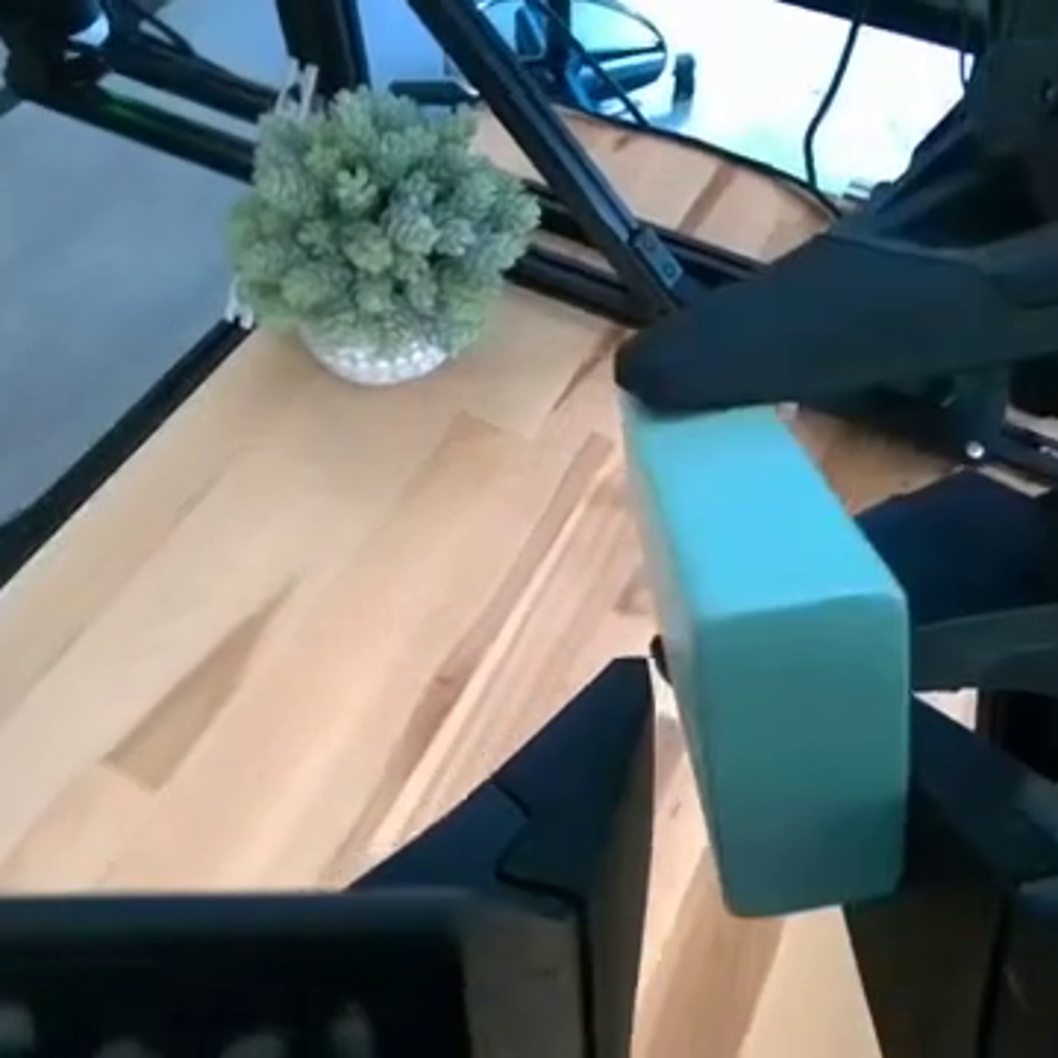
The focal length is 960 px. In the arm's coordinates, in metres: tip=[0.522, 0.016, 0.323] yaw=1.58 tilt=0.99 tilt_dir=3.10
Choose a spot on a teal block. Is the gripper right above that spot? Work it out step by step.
Teal block: pixel (774, 653)
Spot straight below the gripper: (741, 692)
Gap right in the picture: about -0.005 m (measured in the arm's xy plane; from this camera angle, the point appears right of the landing spot)
Gap up in the picture: about -0.015 m (measured in the arm's xy plane; from this camera angle, the point appears above the landing spot)
Picture right, in the arm's axes = (cos(yaw), sin(yaw)) = (cos(1.58), sin(1.58)) = (-0.009, 1.000)
Picture up, in the arm's axes = (-sin(yaw), cos(yaw)) = (-1.000, -0.009)
Move = gap right * picture right + gap up * picture up = -0.005 * (-0.009, 1.000) + (-0.015) * (-1.000, -0.009) = (0.015, -0.005) m
Goal = tip + move = (0.522, 0.016) + (0.015, -0.005) = (0.537, 0.011) m
Length of the move = sqrt(0.015^2 + (-0.005)^2) = 0.016 m
Lined up (within 0.02 m)? 0.016 < 0.02, so yes
